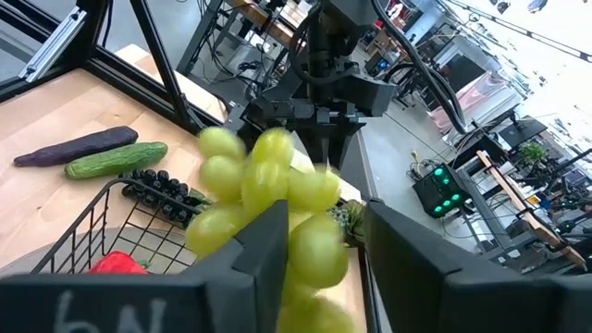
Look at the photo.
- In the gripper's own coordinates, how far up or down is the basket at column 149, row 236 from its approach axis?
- To line the gripper up with the basket at column 149, row 236 in its own frame, it must move 19.7 centimeters down.
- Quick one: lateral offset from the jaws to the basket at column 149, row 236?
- The side-to-side move that centers the gripper on the basket at column 149, row 236 is 22.5 centimeters to the left.
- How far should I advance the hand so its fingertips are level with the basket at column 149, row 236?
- The remaining forward travel before the fingers are even with the basket at column 149, row 236 is 27.7 centimeters.
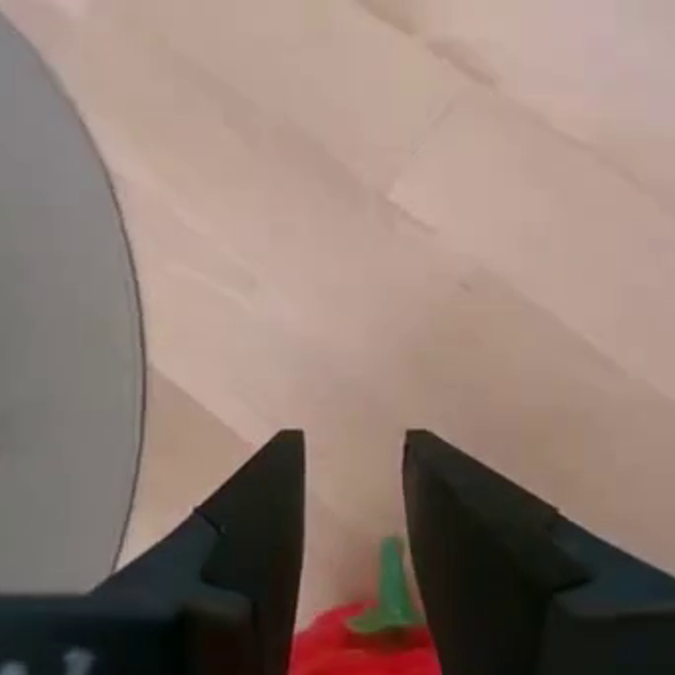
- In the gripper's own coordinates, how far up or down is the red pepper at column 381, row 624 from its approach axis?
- To line the gripper up with the red pepper at column 381, row 624 in its own frame, it must move 9.5 centimeters down.
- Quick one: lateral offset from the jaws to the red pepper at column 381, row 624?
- The side-to-side move that centers the gripper on the red pepper at column 381, row 624 is 1.6 centimeters to the right.
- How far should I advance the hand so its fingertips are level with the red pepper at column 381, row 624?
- The remaining forward travel before the fingers are even with the red pepper at column 381, row 624 is 6.2 centimeters.
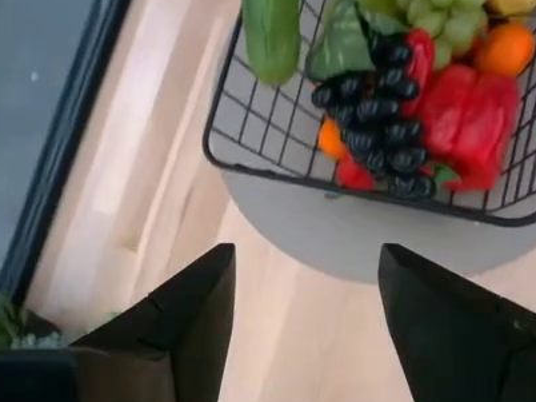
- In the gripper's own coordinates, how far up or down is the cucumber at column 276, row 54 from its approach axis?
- To line the gripper up with the cucumber at column 276, row 54 in its own frame, it must move 4.5 centimeters up.
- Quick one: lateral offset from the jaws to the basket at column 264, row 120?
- The side-to-side move that centers the gripper on the basket at column 264, row 120 is 1.0 centimeters to the left.
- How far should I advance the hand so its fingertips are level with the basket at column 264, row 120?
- The remaining forward travel before the fingers are even with the basket at column 264, row 120 is 35.0 centimeters.
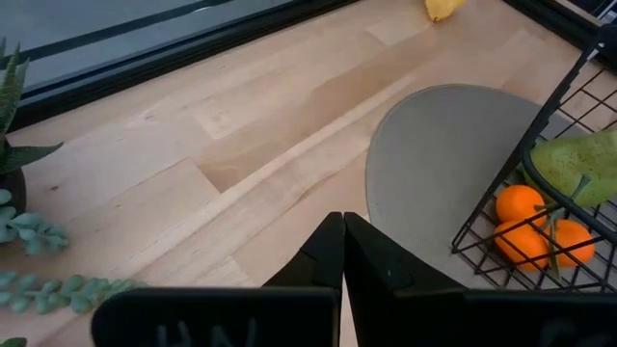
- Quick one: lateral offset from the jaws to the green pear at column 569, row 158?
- The side-to-side move that centers the gripper on the green pear at column 569, row 158 is 22.7 centimeters to the right.
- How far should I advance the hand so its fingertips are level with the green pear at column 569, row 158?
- The remaining forward travel before the fingers are even with the green pear at column 569, row 158 is 17.7 centimeters.
